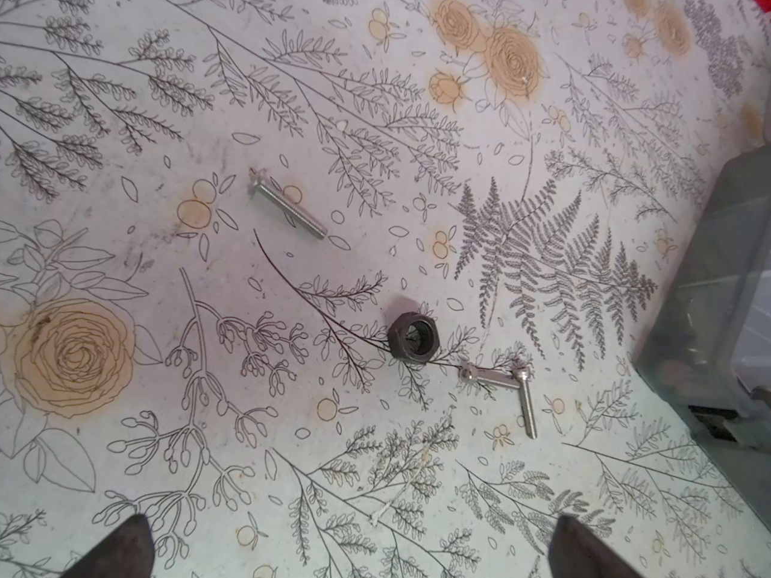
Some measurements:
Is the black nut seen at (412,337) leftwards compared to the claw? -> no
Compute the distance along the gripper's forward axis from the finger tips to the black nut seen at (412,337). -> 10.3 centimeters
